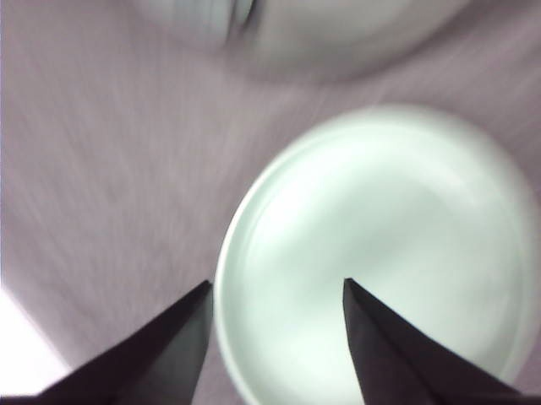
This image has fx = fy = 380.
Give the 3D distance separating point (151, 386) and point (317, 18). Report lengths in inches. Number only. 6
I'd like to know which is nearer the camera: point (317, 18) or point (144, 188). point (317, 18)
Depth reading at point (527, 379) in inches? Number only. 11
How far into the scene is point (486, 312), counting from the camera in inches? Number only. 10
What's the distance from my viewpoint to point (473, 368) in inches? Number only. 3
Depth to point (151, 386), please. Report lengths in inches. Number only. 3
Guess how far point (150, 72) is from the lens. Report lengths in inches. Number only. 9
Please give distance of point (473, 368) from point (144, 188). Report lengths in inches. Number only. 8
